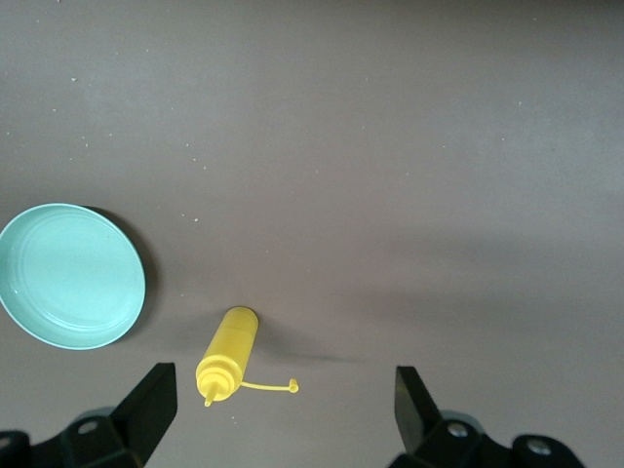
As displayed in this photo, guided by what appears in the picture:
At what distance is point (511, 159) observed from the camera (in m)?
0.46

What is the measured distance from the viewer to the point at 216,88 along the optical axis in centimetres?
45.5

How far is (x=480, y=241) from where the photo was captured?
0.48m

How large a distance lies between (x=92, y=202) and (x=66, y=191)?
0.115 feet

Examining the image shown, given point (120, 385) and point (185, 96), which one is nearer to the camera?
point (185, 96)

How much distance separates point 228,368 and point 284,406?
0.20 m

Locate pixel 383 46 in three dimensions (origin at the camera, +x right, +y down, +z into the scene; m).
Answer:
(0.081, -0.222, 0.440)

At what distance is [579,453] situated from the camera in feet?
1.79

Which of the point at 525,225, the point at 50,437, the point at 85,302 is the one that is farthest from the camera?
the point at 50,437

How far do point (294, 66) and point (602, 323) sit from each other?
1.714ft

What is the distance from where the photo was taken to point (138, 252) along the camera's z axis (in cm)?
50.2

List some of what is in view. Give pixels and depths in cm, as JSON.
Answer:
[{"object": "mint-green plate", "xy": [67, 276], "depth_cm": 50.7}, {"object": "bottle", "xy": [226, 356], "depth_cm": 39.4}]

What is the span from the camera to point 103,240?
19.40 inches

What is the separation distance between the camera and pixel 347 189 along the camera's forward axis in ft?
1.56

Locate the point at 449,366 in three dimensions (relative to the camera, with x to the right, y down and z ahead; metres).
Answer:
(0.188, 0.181, 0.521)

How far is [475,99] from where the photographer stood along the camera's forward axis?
0.45m

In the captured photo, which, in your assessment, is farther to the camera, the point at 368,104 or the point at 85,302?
the point at 85,302

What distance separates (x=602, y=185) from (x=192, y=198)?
1.689ft
